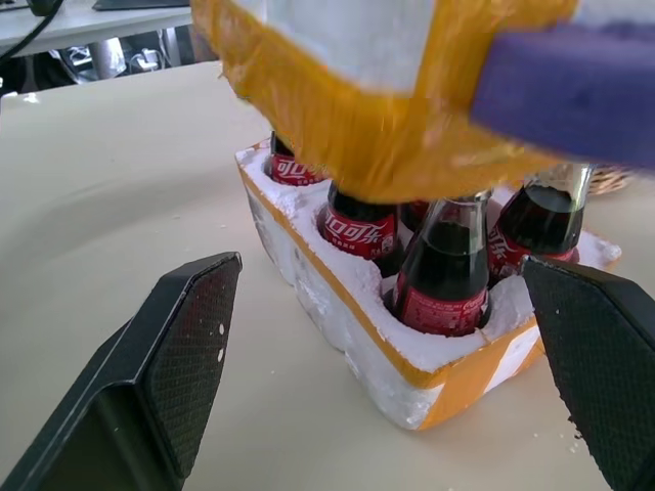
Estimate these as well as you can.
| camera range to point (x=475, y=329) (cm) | 21.4 |
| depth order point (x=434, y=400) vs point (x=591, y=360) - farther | point (x=434, y=400) |
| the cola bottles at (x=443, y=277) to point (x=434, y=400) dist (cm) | 6.9 |
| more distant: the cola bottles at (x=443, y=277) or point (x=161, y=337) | cola bottles at (x=443, y=277) |
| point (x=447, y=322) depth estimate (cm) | 21.4 |
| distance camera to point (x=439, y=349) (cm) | 20.2 |
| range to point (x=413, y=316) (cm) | 22.2 |
